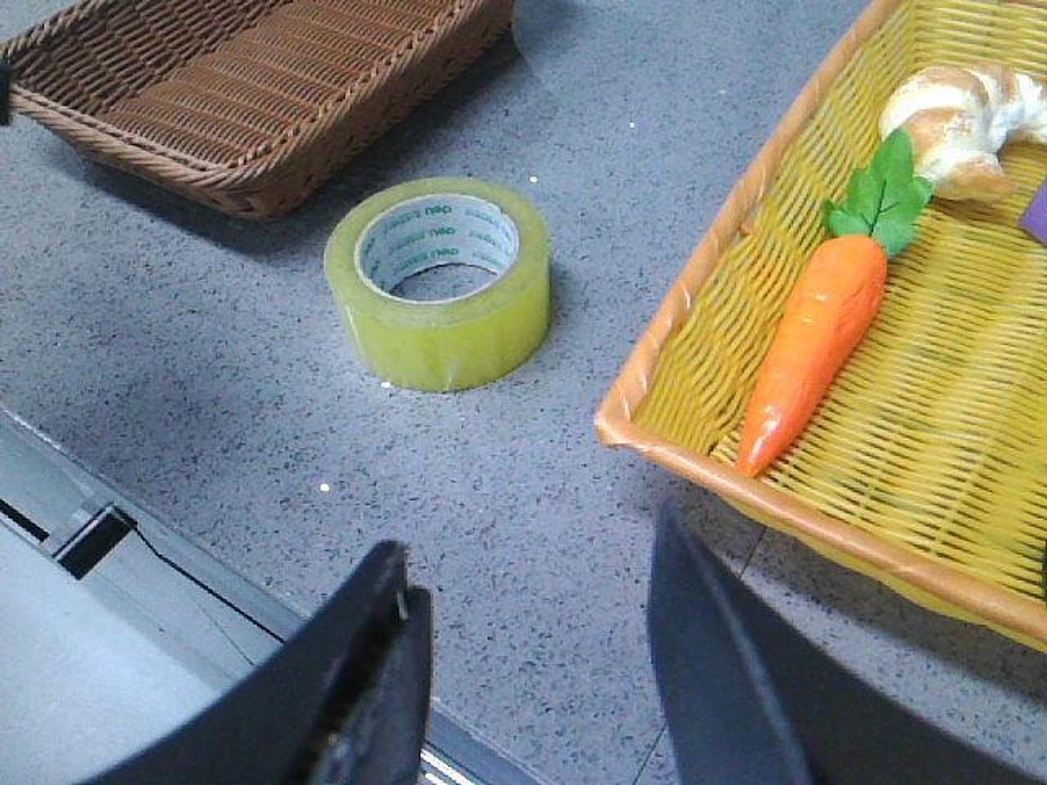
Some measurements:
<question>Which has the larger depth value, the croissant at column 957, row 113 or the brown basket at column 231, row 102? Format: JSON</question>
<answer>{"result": "brown basket"}</answer>
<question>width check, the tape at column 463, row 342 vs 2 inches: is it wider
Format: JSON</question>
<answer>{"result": true}</answer>
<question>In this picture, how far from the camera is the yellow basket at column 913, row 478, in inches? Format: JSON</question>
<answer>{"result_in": 13.7}</answer>
